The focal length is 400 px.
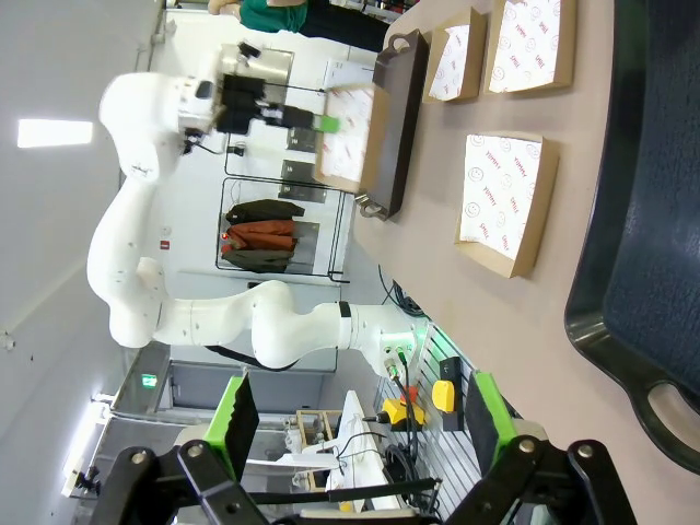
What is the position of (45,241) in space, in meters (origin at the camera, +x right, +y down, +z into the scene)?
(-2.070, -0.208, 2.114)

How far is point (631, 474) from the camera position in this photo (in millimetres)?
225

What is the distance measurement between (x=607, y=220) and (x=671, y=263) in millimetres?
65

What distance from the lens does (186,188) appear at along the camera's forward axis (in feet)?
12.920

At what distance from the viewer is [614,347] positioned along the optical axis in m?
0.258

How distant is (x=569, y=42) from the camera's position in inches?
11.93

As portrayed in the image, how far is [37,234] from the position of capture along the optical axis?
2.010m

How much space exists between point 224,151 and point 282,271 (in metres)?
1.444

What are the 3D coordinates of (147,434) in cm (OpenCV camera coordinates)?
(-183.8, 146.6, 303.5)

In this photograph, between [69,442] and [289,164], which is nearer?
[69,442]

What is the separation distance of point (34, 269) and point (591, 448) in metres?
2.863

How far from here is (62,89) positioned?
198.1cm

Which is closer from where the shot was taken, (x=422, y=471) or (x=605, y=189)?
(x=605, y=189)

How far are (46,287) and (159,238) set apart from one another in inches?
74.23

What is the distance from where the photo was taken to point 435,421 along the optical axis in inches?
31.85

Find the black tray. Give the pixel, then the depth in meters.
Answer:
[656, 218], 0.230 meters

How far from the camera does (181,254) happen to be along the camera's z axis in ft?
13.366

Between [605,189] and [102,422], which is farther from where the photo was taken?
[102,422]
